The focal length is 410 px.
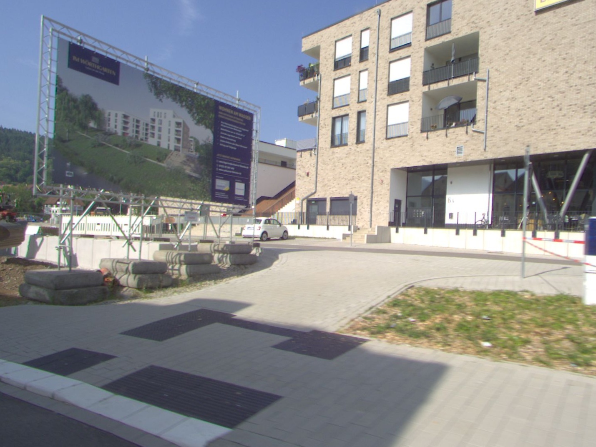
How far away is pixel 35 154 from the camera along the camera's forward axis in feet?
28.8

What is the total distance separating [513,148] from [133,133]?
20.8 metres

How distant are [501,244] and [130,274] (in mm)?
17429

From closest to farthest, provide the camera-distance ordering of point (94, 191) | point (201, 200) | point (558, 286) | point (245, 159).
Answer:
point (558, 286) → point (94, 191) → point (201, 200) → point (245, 159)

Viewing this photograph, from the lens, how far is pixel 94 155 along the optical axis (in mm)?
9874

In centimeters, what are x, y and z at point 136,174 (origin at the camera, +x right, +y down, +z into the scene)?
(-404, -118, 1073)

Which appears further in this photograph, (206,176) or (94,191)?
(206,176)

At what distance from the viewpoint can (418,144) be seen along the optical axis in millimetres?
27762

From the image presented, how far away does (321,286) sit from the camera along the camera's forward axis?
8490mm

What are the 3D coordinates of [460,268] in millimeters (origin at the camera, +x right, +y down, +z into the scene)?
(4167, 1104, 10152)

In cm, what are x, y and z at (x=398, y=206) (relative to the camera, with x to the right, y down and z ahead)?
(761, -122, 3045)

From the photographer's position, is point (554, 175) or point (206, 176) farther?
point (554, 175)

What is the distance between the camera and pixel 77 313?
736cm

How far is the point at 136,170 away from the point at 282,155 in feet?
142

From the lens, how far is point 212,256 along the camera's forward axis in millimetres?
12139

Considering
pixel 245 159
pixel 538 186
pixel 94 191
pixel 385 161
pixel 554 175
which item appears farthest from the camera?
pixel 385 161

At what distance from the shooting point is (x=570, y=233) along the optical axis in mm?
17762

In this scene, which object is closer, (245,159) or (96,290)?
(96,290)

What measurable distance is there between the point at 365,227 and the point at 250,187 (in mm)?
15805

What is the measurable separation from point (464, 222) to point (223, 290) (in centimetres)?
2253

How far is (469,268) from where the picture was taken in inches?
395

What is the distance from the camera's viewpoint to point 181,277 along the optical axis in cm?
1103

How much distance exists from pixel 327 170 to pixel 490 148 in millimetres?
13695
